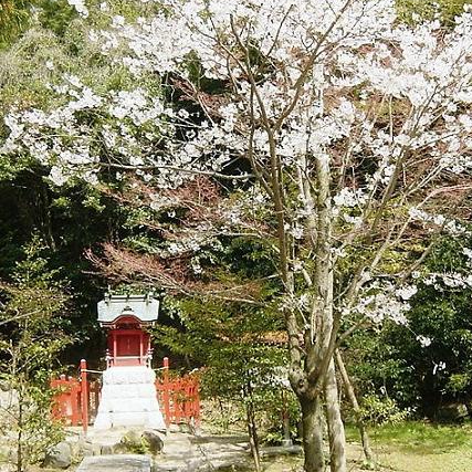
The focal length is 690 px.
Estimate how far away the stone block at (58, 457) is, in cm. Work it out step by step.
Edges: (45, 455), (72, 455)
Real span: about 27.0 cm
Apparent span = 72 - 45 = 27 px
Distance = focal length * real span / apparent span = 690 * 27.0 / 27 = 690.0 cm
